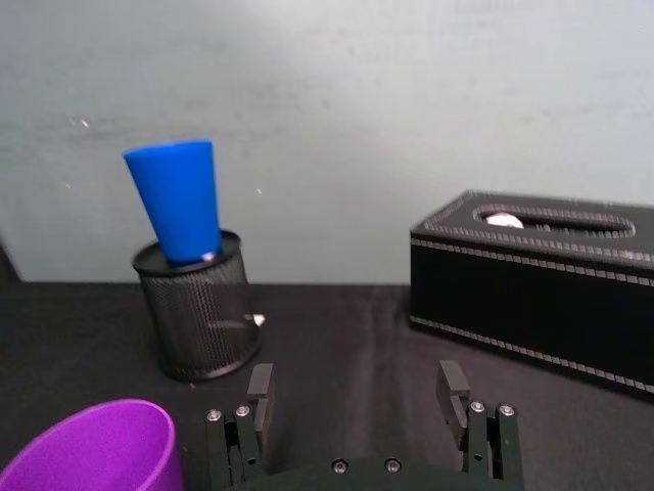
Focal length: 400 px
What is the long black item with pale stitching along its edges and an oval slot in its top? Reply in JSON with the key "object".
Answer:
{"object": "tissue box cover"}
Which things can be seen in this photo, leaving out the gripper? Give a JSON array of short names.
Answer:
["blue cup", "black mesh holder", "purple cup", "black tissue box", "black table surface", "pale wall"]
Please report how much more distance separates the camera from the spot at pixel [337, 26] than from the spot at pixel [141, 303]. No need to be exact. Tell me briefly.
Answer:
0.13 metres, approximately.
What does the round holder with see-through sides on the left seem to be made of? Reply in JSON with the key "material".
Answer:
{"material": "metal mesh"}
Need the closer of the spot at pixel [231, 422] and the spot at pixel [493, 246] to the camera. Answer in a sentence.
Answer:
The spot at pixel [231, 422] is closer.
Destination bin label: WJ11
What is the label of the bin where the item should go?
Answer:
WJ11
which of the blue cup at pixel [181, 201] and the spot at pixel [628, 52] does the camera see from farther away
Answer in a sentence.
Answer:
That would be the spot at pixel [628, 52].
